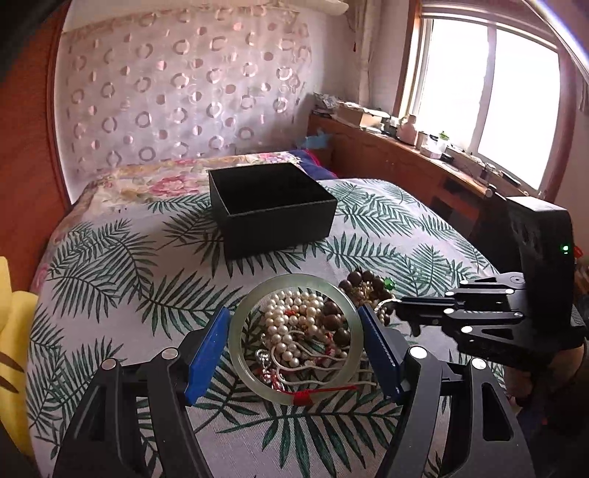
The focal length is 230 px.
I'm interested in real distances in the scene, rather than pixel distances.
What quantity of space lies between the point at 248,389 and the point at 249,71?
85.85 inches

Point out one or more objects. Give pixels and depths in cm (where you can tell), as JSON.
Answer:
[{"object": "black box", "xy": [271, 210], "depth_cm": 21.8}, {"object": "pale green bangle", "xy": [296, 395]}]

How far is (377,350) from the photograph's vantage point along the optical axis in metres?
0.084

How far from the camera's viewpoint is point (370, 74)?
1596mm

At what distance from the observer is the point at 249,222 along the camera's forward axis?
214mm

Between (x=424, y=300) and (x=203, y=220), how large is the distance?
278 mm

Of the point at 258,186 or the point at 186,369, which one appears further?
the point at 258,186

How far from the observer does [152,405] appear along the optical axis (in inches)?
1.76

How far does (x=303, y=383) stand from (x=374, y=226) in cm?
25.5

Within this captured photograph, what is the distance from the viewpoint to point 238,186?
0.311m

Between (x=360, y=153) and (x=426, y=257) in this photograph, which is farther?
(x=360, y=153)

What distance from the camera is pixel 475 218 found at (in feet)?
3.127

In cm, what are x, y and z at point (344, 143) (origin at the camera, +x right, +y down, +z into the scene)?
(42.1, -90.0, 172.9)

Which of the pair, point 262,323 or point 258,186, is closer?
point 262,323

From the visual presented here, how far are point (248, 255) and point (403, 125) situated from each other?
174.2 cm

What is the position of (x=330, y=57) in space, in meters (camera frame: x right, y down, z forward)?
(0.361, -1.955, 1.648)

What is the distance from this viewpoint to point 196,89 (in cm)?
141.8

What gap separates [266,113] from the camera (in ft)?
5.997
